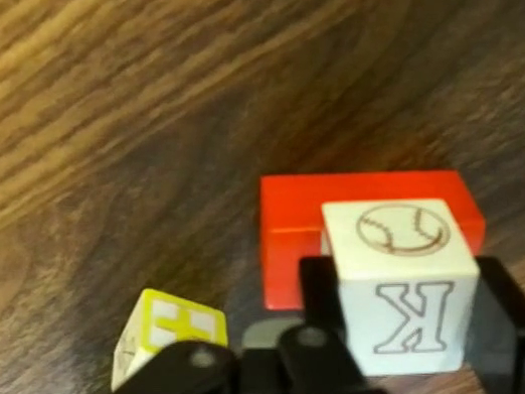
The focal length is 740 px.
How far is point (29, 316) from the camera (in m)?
0.246
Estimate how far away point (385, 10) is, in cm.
19.2
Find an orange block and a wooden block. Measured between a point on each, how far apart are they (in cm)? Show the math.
Orange block: at (295, 193), depth ~ 19.8 cm
Wooden block: at (398, 244), depth ~ 16.4 cm
Gap across the image ~ 2.5 cm
Depth gap = 19.8 - 16.4 = 3.4 cm
Total distance = sqrt(gap across the image**2 + depth gap**2) = sqrt(2.5**2 + 3.4**2) = 4.2 cm
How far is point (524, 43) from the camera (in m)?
0.201
